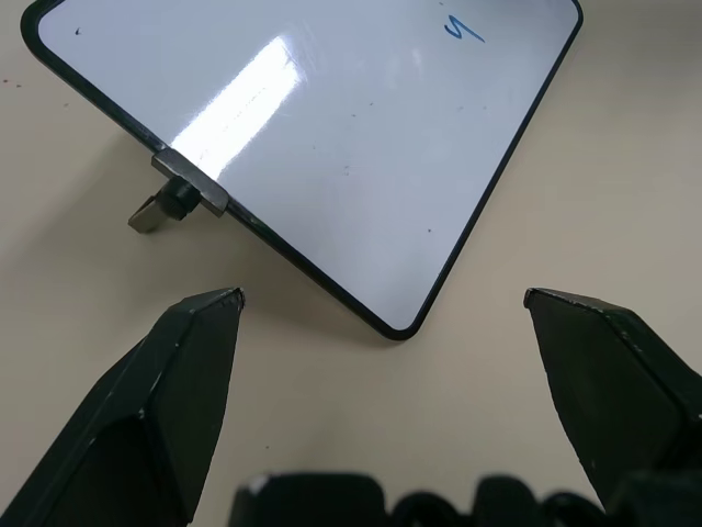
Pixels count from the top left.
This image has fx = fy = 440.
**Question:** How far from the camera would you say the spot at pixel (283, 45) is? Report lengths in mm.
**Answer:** 168 mm

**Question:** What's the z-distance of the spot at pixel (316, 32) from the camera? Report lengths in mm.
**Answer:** 175 mm

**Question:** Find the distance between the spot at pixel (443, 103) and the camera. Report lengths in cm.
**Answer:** 19.7 cm

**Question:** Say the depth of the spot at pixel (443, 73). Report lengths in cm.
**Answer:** 20.0 cm

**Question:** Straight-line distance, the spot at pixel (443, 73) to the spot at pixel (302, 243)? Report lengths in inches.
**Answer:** 4.3 in

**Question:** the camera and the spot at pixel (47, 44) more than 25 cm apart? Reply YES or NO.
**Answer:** NO

